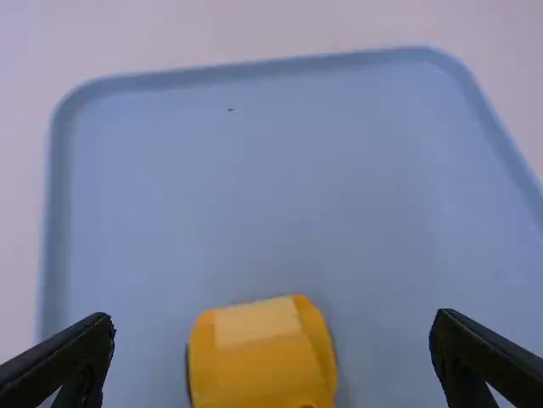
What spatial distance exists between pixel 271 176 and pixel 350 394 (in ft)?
0.40

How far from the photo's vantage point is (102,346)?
0.09m

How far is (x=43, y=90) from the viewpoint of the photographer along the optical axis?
217 millimetres

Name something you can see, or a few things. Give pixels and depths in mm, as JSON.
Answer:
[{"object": "yellow taxi", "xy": [264, 365], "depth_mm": 127}]

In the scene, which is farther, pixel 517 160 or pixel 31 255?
pixel 517 160

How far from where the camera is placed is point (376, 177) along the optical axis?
203 mm

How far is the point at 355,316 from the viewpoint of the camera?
168mm

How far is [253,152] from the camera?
0.20 metres

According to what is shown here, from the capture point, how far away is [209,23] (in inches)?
9.97

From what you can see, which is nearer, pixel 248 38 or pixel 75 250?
pixel 75 250

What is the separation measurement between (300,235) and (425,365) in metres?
0.09

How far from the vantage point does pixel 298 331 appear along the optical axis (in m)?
0.14

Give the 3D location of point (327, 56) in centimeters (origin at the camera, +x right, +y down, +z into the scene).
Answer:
(3.9, -10.8, 23.7)

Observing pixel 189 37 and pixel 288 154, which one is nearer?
pixel 288 154

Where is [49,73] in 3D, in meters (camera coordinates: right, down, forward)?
(-0.151, -0.091, 0.223)

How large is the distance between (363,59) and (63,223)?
0.22 m

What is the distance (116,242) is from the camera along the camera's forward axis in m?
0.18
